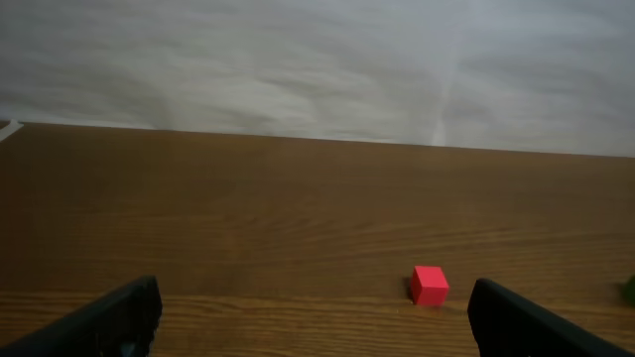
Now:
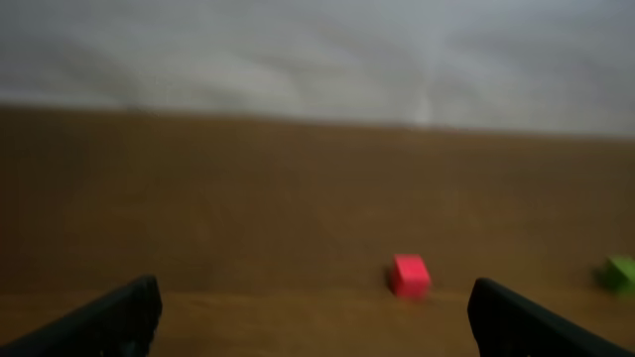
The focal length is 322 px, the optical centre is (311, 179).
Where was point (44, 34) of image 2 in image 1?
[84, 59]
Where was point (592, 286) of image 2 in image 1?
[618, 300]
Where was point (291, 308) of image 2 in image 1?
[312, 313]
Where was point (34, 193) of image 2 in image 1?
[68, 202]
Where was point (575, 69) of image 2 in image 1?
[588, 90]
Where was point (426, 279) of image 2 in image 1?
[446, 288]
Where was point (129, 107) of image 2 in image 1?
[155, 126]
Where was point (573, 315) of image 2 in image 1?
[599, 328]
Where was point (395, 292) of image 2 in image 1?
[415, 300]
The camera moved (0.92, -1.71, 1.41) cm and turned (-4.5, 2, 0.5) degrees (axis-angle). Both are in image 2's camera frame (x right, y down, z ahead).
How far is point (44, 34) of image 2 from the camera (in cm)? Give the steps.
Same point in image 1: (84, 59)
Lens distortion: small
Without the rotation = (84, 59) rotated by (4.5, -2, -0.5) degrees = (57, 28)
Parallax in x = 57 − 44 = 13 px
Pixels from centre = 57 − 311 = -254 px
Depth = (focal length × move right − pixels from centre × move ahead) ÷ parallax = (322 × 0.92 − (-254) × 1.41) ÷ 13 = (296.24 − (-358.14)) ÷ 13 = 654.38 ÷ 13 = 50.3 cm
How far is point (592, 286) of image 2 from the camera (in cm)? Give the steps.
Same point in image 1: (618, 300)
Lens distortion: small
Without the rotation = (618, 300) rotated by (4.5, -2, -0.5) degrees = (591, 266)
Parallax in y = 266 − 286 = -20 px
Pixels from centre = 266 − 179 = 87 px
Depth = (focal length × move down − pixels from centre × move ahead) ÷ parallax = (322 × (-1.71) − 87 × 1.41) ÷ (-20) = (-550.62 − 122.67) ÷ (-20) = -673.29 ÷ (-20) = 33.7 cm
